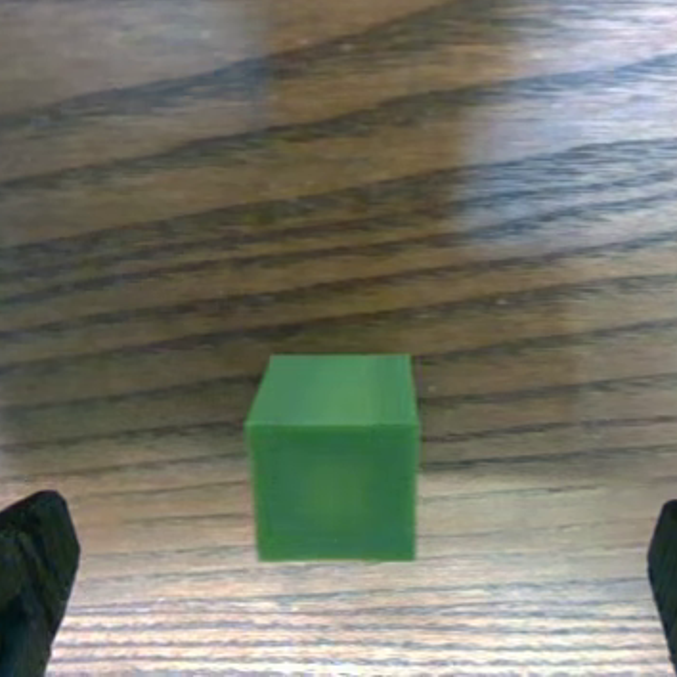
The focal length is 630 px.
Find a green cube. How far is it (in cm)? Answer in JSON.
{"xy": [333, 427], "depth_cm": 9.2}
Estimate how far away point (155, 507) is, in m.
0.130
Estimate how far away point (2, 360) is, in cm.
11.8
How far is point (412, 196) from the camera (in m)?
0.106
